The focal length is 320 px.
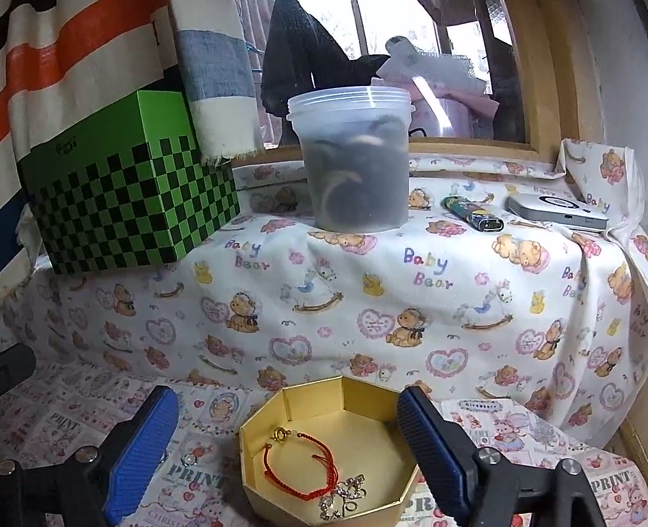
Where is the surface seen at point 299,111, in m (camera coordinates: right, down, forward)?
(-0.015, -0.108, 0.207)

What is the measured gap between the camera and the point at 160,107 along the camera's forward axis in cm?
19.0

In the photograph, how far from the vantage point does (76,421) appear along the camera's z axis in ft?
0.720

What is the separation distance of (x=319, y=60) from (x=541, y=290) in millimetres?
534

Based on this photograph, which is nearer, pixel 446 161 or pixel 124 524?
pixel 124 524

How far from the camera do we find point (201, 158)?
243mm

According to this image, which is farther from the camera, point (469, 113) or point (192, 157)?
point (469, 113)

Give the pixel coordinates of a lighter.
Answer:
(473, 213)

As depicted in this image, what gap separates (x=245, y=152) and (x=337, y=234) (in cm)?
10.8

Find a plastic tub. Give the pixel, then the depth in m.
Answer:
(359, 161), 0.210 m

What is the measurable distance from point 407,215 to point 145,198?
0.195 metres

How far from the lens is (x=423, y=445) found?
8.4cm

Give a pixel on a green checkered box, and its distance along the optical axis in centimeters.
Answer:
(123, 202), 20.1 centimeters

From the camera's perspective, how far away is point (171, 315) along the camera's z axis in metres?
0.265

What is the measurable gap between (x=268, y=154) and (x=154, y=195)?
17.2 centimetres

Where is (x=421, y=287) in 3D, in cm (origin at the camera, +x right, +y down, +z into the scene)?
(6.8, 1.5, 21.2)

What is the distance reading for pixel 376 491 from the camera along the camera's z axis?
0.169 metres

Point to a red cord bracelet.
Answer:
(304, 467)

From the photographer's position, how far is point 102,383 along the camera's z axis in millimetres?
282

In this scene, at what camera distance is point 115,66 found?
9.89 inches

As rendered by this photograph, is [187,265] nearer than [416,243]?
No
